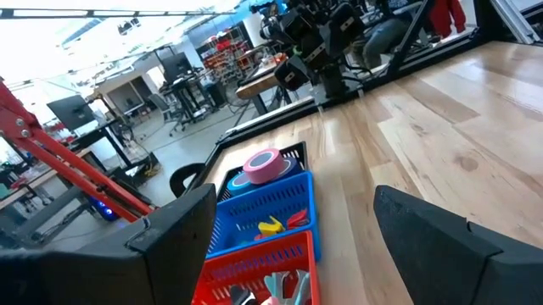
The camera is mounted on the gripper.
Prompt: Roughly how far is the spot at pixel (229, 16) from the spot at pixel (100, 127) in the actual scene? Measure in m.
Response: Approx. 2.6 metres.

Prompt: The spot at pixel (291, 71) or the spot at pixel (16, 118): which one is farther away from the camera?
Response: The spot at pixel (291, 71).

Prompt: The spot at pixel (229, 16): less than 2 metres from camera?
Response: No.

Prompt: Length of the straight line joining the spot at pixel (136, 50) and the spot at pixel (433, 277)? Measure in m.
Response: Approx. 5.2 metres.

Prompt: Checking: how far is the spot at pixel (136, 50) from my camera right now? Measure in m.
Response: Approx. 4.4 metres.

